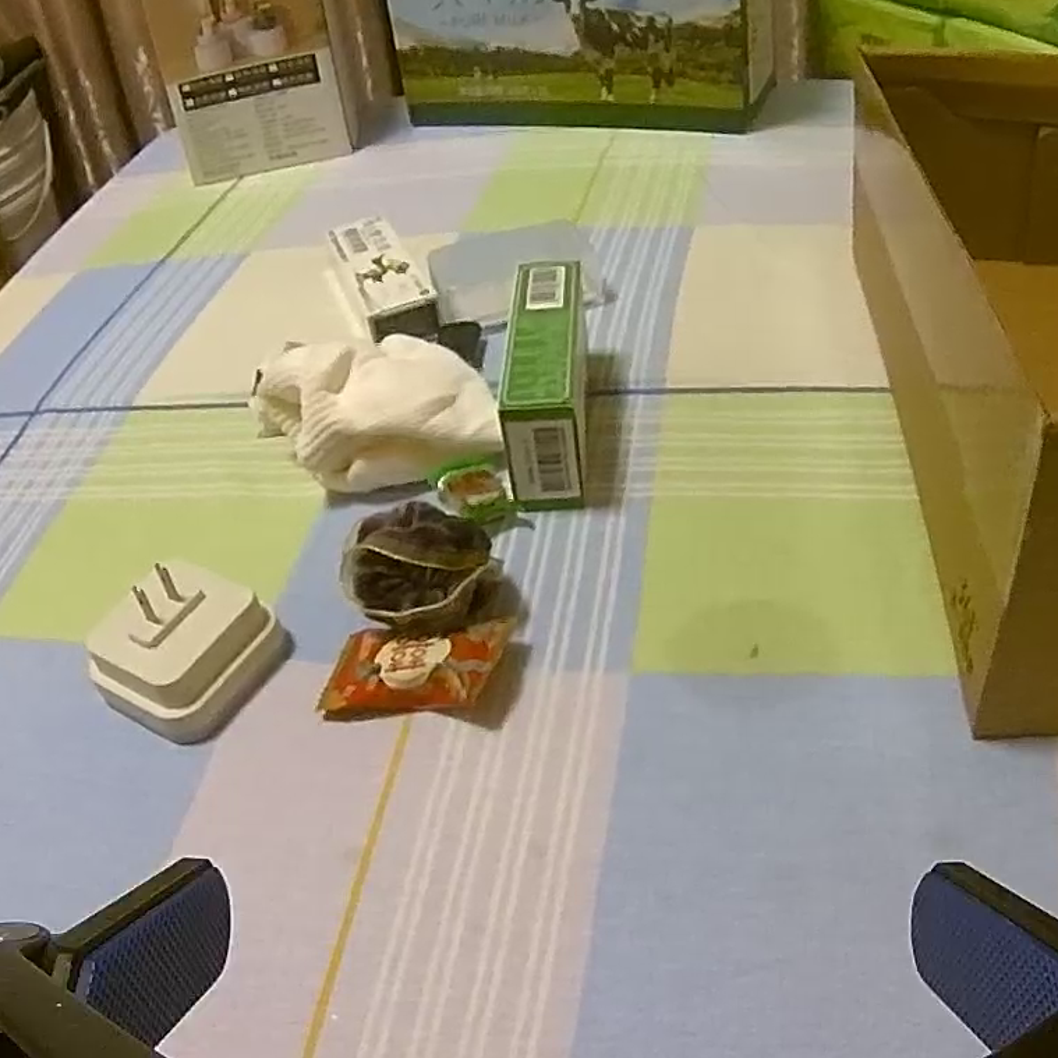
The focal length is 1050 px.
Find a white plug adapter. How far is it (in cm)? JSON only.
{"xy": [186, 654], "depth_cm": 35.8}
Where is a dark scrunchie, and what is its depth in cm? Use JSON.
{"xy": [423, 559], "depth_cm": 36.0}
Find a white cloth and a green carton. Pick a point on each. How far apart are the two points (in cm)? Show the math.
White cloth: pixel (388, 417), depth ≈ 42.9 cm
Green carton: pixel (544, 382), depth ≈ 40.6 cm
Difference in the image plane ≈ 6.7 cm
Depth difference = 42.9 - 40.6 = 2.3 cm
Distance = √(difference in the image plane² + depth difference²) = √(6.7² + 2.3²) = 7.1 cm
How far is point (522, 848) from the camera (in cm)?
32.3
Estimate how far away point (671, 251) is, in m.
0.579
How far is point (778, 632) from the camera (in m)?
0.375
